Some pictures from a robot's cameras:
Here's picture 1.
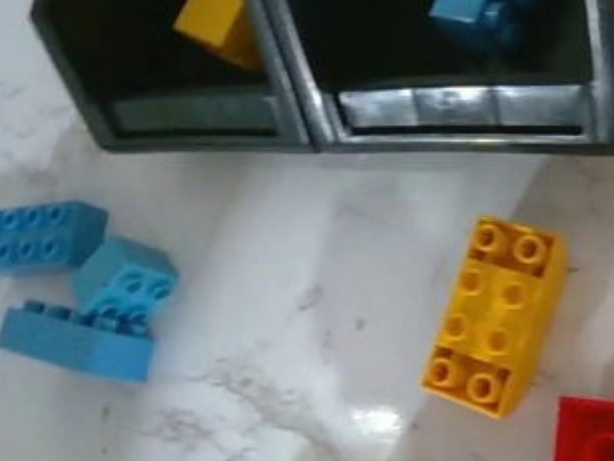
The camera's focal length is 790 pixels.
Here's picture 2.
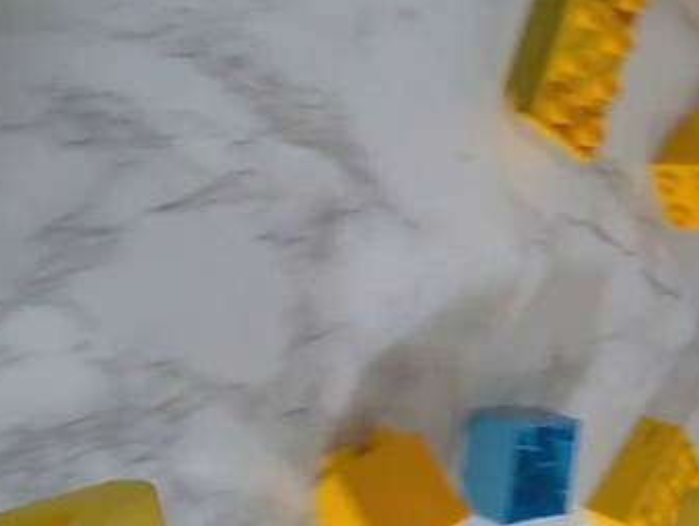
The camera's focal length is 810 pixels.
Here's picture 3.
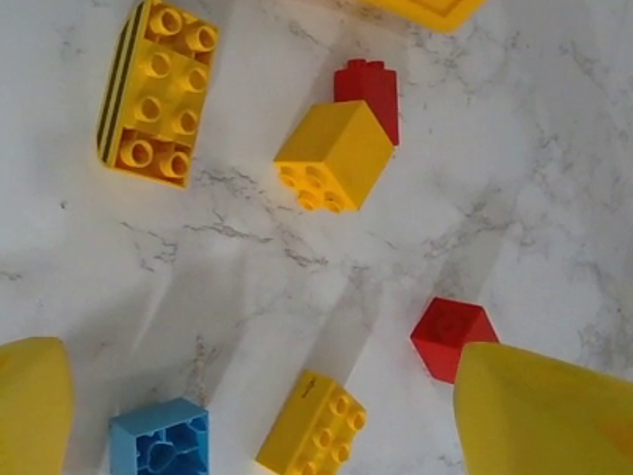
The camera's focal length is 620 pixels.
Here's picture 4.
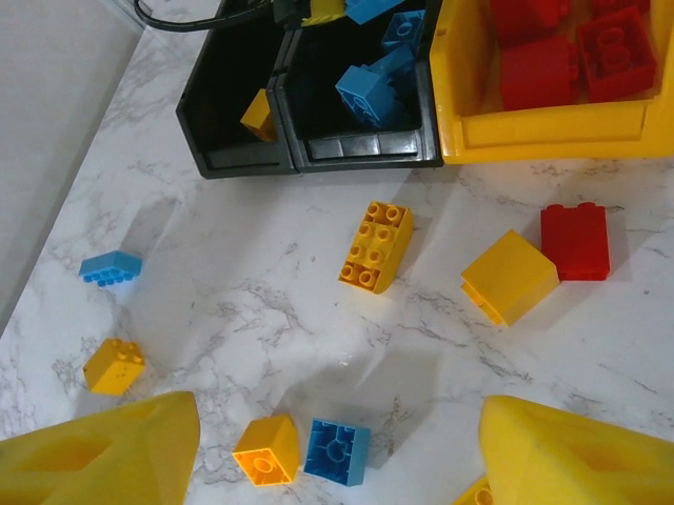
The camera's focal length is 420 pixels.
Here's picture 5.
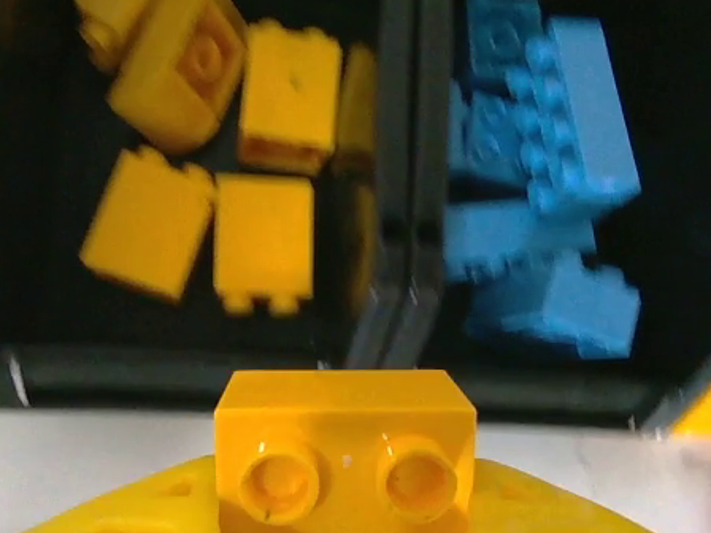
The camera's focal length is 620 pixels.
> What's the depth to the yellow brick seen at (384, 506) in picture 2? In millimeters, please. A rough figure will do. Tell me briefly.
Close to 213 millimetres.
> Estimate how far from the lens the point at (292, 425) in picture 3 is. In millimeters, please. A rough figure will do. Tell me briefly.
The point at (292, 425) in picture 3 sits about 285 millimetres away.
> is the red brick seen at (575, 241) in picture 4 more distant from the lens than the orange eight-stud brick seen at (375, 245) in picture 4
no
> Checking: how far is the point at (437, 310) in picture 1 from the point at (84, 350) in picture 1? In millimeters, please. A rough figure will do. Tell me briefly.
151 millimetres
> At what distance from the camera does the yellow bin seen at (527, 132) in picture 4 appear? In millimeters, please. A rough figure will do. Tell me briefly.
Roughly 235 millimetres.
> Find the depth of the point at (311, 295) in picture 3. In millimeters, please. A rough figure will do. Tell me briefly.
I'd estimate 301 millimetres.
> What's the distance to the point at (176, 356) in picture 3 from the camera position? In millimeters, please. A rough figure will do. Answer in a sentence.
The camera is 248 millimetres from the point at (176, 356) in picture 3.
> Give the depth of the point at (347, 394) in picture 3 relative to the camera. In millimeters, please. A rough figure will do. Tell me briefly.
It's roughly 295 millimetres from the lens.
